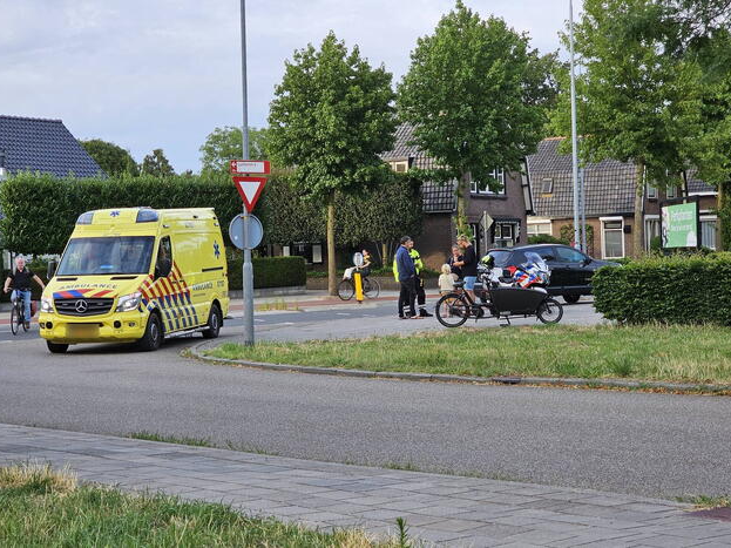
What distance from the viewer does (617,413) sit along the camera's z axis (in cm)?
1088

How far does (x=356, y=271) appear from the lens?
128 feet

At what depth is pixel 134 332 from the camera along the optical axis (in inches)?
784

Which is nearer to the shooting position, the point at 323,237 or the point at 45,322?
the point at 45,322

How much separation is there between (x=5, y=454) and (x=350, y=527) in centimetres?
394

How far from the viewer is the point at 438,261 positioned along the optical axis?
53985 millimetres

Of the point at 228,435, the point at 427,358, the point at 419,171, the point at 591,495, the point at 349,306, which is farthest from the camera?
the point at 419,171

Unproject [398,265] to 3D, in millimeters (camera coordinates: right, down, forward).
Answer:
(786, -197, 26191)

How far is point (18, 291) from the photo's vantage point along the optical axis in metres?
26.5

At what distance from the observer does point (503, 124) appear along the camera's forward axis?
46.3m

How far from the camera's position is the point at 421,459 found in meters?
8.54

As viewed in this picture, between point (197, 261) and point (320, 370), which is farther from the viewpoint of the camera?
point (197, 261)

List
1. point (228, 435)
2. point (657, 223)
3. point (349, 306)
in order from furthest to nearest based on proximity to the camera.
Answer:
point (657, 223), point (349, 306), point (228, 435)

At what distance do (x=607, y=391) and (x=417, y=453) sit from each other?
15.1ft

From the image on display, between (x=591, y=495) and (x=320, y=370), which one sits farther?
(x=320, y=370)

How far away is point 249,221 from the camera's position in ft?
64.0

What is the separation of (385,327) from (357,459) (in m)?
15.0

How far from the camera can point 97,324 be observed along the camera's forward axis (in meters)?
19.7

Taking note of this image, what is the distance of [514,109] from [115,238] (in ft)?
92.8

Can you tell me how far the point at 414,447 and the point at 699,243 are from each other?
54.6 ft

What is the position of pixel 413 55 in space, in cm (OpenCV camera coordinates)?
(211, -956, 4795)

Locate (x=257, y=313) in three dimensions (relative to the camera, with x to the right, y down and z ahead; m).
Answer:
(-3.20, 1.18, 32.46)

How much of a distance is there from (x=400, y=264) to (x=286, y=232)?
29.7 metres
